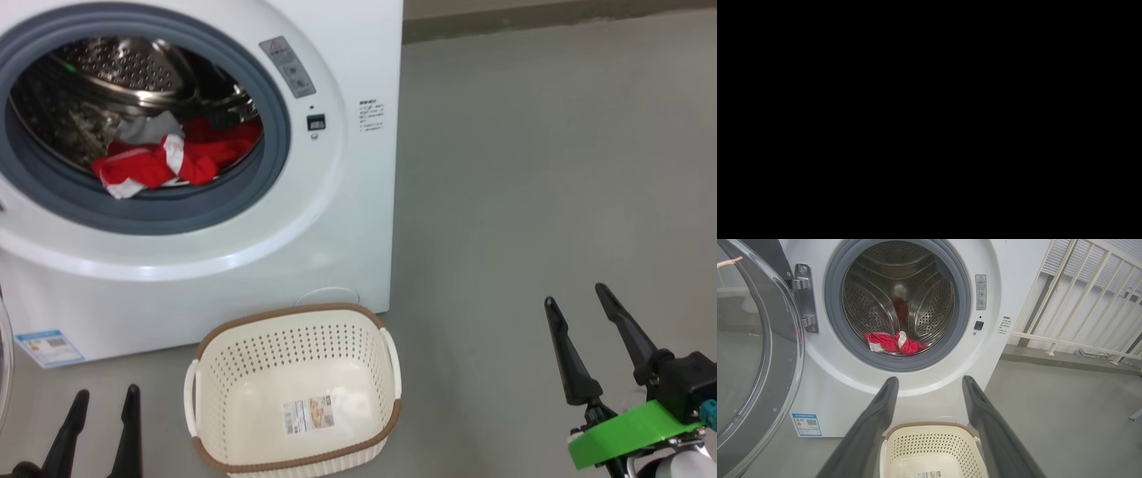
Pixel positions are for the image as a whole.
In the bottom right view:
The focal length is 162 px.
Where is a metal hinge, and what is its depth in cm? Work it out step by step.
Pixel: (804, 299)
Endpoints: (796, 264), (805, 328)
Apparent span = sqrt((805 - 796)^2 + (328 - 264)^2) = 65 px
True span ≈ 12.5 cm
Distance = focal length * true span / apparent span = 162 * 12.5 / 65 = 31.2 cm
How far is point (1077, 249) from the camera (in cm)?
104.4
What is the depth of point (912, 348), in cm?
50.1
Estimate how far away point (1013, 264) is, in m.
0.35
